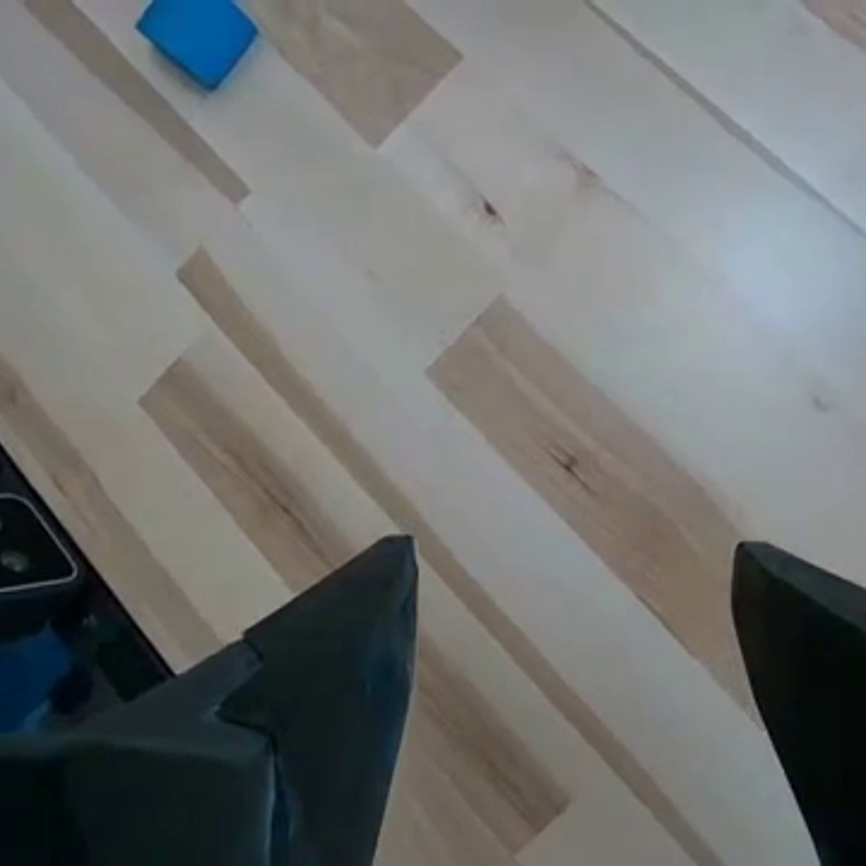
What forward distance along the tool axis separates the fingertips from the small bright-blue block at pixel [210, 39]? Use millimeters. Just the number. 226
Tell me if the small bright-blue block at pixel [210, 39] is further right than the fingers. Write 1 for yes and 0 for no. 0
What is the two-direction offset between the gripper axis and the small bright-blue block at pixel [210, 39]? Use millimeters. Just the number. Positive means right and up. [-121, 93]
